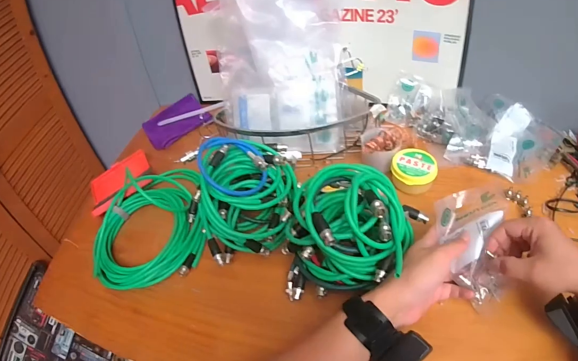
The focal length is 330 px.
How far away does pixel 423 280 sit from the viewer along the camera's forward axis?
29.1 cm

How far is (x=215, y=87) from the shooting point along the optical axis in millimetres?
739

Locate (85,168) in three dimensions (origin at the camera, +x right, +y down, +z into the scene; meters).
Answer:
(-0.772, -0.064, 1.048)

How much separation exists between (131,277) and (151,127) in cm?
40.0

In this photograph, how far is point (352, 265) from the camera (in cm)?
35.6

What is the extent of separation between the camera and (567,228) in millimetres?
373

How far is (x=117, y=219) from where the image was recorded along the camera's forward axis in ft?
1.737

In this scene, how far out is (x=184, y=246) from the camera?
1.520 feet

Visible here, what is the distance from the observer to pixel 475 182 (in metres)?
0.491

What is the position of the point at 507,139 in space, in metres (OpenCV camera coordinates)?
(0.396, -0.087, 0.499)

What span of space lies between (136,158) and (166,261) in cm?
31.4

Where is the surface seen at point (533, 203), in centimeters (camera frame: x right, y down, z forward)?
(39.2, 2.9, 41.7)

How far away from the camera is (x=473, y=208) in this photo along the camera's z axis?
0.363 meters

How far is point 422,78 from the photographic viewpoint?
1.948ft

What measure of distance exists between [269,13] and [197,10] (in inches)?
8.79

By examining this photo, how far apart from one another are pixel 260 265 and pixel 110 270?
253 millimetres
